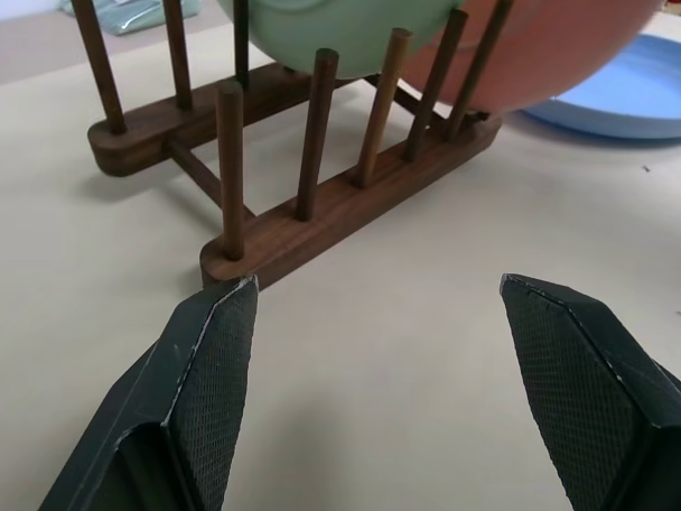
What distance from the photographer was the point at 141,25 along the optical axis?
44.6cm

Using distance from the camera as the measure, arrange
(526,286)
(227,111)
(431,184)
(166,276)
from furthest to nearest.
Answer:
1. (431,184)
2. (166,276)
3. (227,111)
4. (526,286)

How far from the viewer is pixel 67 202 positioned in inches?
9.04

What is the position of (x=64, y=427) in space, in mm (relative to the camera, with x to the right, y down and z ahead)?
(-89, 56, 141)

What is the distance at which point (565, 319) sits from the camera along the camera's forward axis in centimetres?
7.6

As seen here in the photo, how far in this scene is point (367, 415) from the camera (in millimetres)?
144

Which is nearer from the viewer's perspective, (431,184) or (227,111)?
(227,111)

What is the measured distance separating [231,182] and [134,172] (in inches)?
4.13

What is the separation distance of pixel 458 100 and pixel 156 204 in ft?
0.552

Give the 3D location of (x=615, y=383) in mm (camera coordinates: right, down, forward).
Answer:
(40, 19, 63)

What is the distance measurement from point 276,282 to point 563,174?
0.186 metres

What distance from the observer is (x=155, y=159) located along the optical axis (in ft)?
0.759

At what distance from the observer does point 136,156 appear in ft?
0.724

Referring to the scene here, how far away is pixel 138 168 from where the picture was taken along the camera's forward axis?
22.8 cm

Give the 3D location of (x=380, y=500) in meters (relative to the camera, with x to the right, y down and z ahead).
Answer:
(0.011, 0.069, 0.124)

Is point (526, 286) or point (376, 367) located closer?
point (526, 286)

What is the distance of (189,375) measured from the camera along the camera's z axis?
0.210ft

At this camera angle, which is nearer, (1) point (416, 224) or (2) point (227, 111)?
(2) point (227, 111)

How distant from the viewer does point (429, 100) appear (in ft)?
0.672

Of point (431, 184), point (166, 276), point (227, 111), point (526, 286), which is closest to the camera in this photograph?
point (526, 286)

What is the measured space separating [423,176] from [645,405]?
187 mm

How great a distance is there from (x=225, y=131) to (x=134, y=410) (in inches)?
3.96

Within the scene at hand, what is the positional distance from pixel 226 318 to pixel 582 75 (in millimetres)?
224
